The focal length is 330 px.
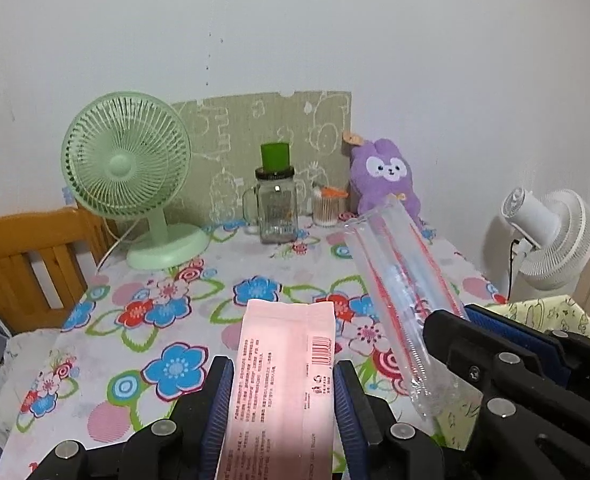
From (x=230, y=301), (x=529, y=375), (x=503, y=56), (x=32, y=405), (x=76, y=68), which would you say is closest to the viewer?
(x=529, y=375)

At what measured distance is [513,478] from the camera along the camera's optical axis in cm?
3.6

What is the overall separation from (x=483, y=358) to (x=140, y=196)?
0.499 metres

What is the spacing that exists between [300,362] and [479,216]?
2.937 feet

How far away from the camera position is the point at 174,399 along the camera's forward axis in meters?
0.307

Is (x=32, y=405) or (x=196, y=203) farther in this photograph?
(x=196, y=203)

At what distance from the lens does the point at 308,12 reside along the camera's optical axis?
57.1cm

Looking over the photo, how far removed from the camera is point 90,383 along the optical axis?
1.040ft

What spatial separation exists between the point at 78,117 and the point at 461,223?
0.909 m

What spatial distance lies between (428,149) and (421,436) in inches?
30.70

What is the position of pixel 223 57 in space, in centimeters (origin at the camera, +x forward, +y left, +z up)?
(59.0, 13.9, 37.9)

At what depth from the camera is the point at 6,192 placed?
59.0 cm

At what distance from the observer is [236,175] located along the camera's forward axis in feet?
2.305

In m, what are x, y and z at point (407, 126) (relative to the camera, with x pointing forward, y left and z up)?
(0.706, -0.261, 0.269)

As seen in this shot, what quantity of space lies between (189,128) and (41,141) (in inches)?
14.42

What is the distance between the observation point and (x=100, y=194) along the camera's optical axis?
0.449 metres

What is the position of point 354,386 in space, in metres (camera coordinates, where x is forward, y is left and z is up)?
(0.095, -0.019, -0.046)

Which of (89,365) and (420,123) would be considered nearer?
(89,365)

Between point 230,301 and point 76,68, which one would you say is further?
point 76,68

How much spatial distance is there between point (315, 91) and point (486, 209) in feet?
1.876

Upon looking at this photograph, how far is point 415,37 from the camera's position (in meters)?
0.615

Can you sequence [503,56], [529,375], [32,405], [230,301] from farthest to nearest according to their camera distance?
[503,56], [230,301], [32,405], [529,375]

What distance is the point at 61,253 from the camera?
0.663 m
